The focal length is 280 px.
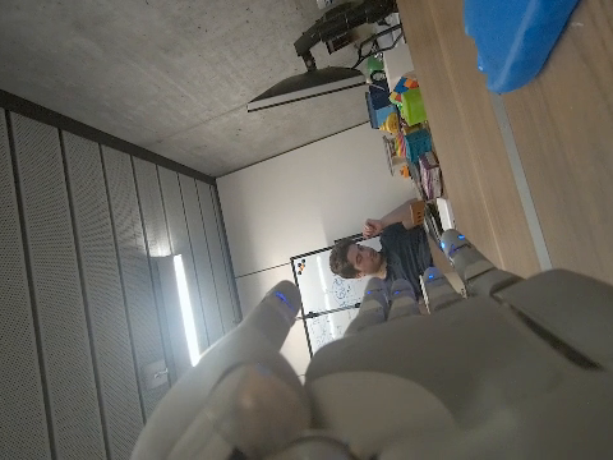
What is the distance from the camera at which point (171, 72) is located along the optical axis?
1.458m

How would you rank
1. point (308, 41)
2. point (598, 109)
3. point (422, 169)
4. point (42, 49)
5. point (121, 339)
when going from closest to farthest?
point (598, 109)
point (422, 169)
point (308, 41)
point (42, 49)
point (121, 339)

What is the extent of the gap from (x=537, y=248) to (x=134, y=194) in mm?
2064

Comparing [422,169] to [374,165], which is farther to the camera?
[374,165]

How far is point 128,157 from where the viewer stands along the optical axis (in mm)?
1885

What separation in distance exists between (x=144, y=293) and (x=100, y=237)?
37.2 cm

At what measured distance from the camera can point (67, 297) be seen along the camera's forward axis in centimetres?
134.2

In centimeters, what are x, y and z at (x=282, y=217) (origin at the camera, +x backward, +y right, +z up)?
(-253.5, -20.2, 9.5)

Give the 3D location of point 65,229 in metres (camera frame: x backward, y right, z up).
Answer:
(-1.419, -1.138, -0.001)

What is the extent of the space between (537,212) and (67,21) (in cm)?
154.3

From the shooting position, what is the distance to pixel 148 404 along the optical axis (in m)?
1.548

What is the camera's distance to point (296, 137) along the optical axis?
7.820 ft

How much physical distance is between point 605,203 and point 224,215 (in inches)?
107.64

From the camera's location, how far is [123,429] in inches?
55.06

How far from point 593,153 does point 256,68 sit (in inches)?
64.71

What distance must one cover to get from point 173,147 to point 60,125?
0.649 metres

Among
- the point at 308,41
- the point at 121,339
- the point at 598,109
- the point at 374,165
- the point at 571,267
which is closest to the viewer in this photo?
the point at 598,109

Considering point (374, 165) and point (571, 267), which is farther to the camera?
point (374, 165)

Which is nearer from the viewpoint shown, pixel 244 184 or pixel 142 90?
pixel 142 90

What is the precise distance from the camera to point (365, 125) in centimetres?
237.0

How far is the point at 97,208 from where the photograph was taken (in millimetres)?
1593

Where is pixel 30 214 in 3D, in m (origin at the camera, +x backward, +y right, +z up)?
(-1.300, -1.186, 0.060)

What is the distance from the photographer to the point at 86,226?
1.513 m
